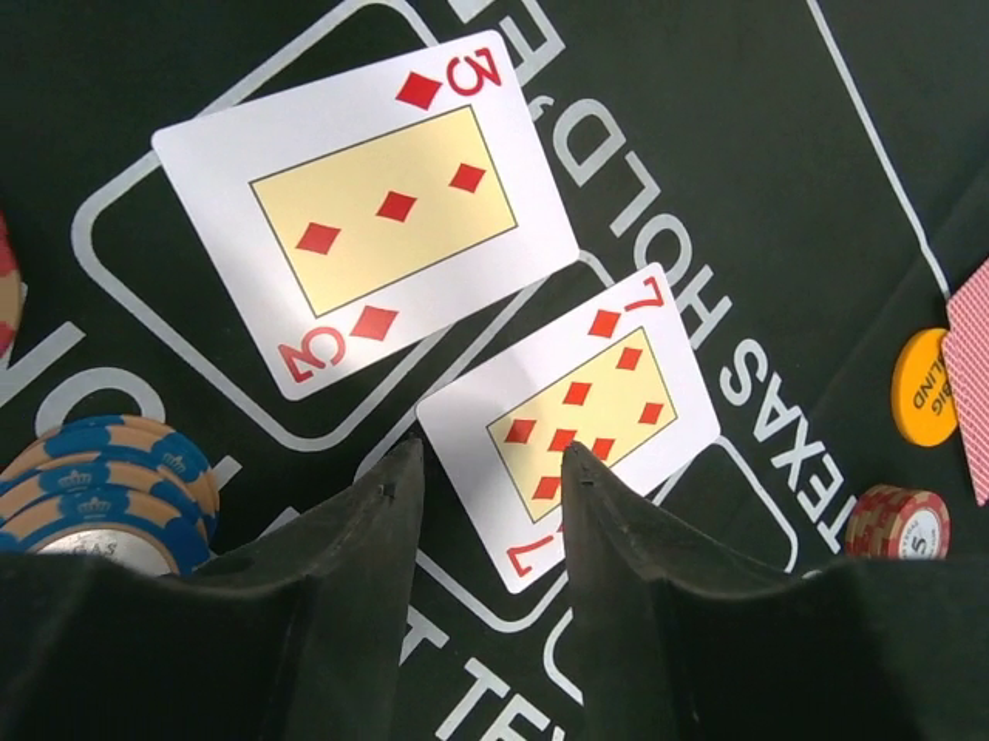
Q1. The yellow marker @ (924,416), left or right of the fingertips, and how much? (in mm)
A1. 177 mm to the right or so.

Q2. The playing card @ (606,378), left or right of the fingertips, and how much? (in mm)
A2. 34 mm to the right or so.

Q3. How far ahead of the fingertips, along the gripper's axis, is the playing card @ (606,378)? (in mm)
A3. About 33 mm.

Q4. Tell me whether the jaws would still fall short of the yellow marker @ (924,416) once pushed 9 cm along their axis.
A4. No.

